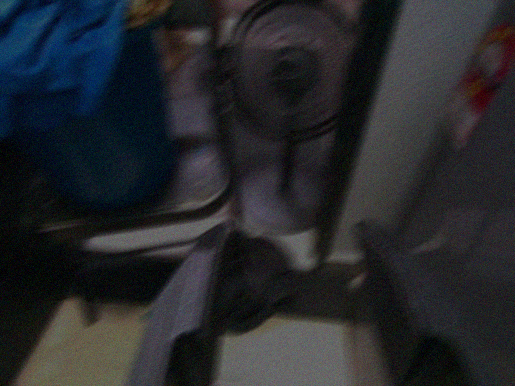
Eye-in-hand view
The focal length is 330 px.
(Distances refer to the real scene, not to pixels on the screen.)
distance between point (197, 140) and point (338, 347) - 596 mm
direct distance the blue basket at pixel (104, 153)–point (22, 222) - 220 mm
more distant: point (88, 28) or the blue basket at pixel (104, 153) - the blue basket at pixel (104, 153)
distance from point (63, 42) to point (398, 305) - 405 mm
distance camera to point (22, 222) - 573 mm
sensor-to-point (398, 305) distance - 80 mm
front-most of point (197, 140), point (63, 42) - point (63, 42)
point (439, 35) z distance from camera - 480 mm
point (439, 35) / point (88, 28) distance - 473 mm
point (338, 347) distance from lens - 800 mm
